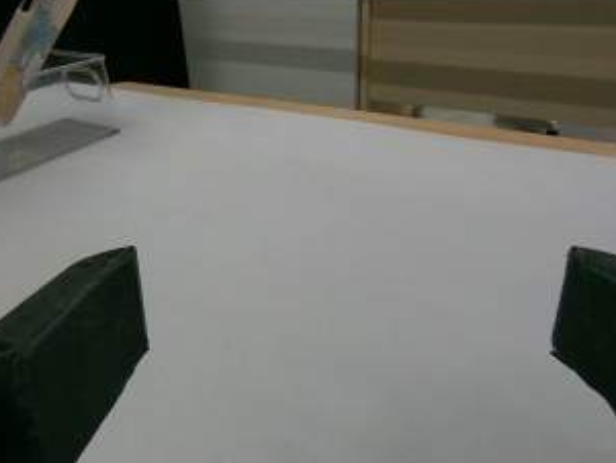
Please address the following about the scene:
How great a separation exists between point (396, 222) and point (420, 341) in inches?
4.10

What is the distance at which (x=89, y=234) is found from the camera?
28.9cm

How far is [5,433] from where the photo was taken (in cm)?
5.8

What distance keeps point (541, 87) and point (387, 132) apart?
1.106 meters

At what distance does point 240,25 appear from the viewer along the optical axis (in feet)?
5.292

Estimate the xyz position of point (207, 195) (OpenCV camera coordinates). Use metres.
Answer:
(-0.074, -0.026, 0.330)

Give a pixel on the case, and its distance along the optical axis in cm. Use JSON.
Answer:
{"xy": [23, 46], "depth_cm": 39.4}

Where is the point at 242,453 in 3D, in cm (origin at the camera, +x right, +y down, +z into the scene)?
(-2.4, 8.1, 16.0)

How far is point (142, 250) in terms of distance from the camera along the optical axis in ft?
0.889

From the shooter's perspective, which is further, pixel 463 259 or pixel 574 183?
pixel 574 183

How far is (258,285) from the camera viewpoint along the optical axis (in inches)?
9.44

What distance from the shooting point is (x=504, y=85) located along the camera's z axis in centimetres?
133.8

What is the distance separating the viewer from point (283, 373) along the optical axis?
0.621 feet

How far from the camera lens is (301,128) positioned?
17.44 inches

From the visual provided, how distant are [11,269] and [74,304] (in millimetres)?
236

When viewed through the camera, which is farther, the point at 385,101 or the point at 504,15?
the point at 385,101

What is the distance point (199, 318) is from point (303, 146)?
224 millimetres

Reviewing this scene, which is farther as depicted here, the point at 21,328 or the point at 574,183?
the point at 574,183
